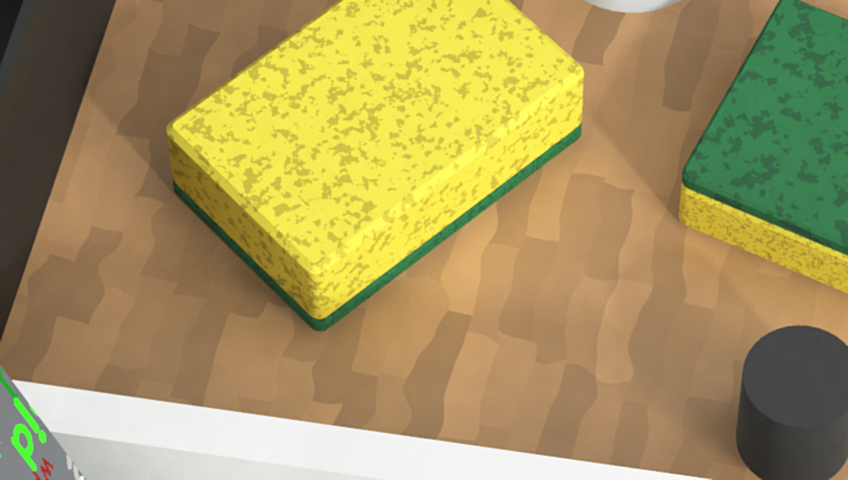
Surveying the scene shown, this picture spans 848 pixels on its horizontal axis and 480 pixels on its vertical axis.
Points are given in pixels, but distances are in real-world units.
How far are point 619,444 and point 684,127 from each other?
107 millimetres

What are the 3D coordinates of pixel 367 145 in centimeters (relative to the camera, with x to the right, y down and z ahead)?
(-1.6, -2.6, 108.7)

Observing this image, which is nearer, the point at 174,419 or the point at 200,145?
the point at 174,419

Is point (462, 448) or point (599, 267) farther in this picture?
point (599, 267)

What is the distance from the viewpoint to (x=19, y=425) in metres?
0.957

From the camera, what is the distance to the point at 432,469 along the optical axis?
98.6cm

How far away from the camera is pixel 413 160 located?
1084 millimetres

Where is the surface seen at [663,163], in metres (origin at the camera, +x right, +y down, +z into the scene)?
(0.069, -0.022, 1.123)

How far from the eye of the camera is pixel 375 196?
3.537 feet

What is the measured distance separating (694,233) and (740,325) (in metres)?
0.033

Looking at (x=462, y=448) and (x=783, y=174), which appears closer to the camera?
(x=462, y=448)

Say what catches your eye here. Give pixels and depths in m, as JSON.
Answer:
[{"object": "cylinder", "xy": [794, 405], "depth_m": 1.040}]

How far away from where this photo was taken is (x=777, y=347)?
1.050 meters

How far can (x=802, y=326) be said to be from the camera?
41.47 inches

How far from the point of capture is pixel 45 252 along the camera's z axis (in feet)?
3.642

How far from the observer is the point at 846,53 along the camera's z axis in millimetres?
1111

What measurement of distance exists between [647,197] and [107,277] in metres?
0.156

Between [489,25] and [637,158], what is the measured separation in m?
0.059
